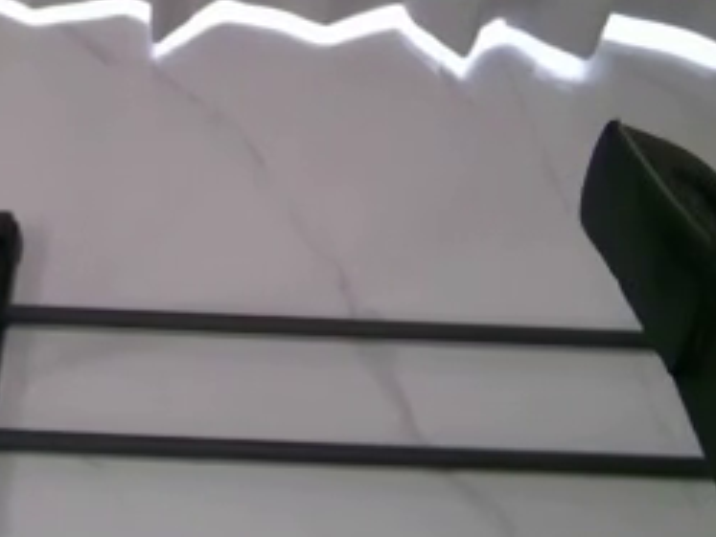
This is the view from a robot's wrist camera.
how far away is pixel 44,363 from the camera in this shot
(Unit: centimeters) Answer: 88
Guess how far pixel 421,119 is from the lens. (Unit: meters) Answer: 1.25
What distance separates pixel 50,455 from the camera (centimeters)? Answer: 82
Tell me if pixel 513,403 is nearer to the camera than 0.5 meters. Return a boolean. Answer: False
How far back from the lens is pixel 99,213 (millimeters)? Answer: 1030
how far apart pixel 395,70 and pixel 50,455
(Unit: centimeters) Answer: 74
